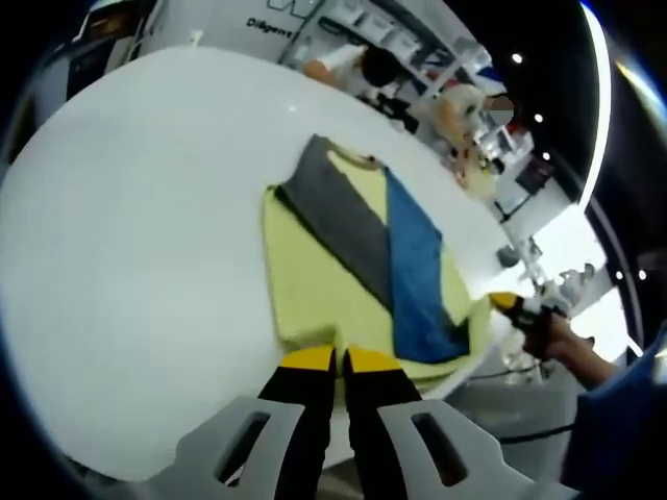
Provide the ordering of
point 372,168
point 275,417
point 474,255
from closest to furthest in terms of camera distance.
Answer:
point 275,417 < point 372,168 < point 474,255

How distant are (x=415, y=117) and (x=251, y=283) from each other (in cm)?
161.7

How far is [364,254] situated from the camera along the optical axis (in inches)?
9.73

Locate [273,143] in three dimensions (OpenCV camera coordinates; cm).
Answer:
(-10.0, -16.4, 30.1)

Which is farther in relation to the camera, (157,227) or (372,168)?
(372,168)

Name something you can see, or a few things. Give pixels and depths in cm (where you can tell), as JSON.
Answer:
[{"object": "pale yellow garment", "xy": [314, 285], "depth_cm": 19.2}, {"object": "white table", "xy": [137, 229]}]

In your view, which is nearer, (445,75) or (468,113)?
(468,113)

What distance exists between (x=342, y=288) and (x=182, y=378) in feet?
0.519

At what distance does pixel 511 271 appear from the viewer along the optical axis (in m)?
0.859

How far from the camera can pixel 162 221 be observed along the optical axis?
14.5 cm

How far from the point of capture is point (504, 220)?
5.821 ft

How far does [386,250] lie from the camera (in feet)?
0.875

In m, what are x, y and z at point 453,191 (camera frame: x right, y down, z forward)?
(0.533, -0.277, 0.906)

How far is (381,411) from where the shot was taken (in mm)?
57

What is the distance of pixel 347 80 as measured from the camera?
3.205 ft

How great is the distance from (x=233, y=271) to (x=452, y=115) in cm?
161.5

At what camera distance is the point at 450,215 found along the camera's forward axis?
2.013 feet

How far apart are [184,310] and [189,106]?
1.080ft
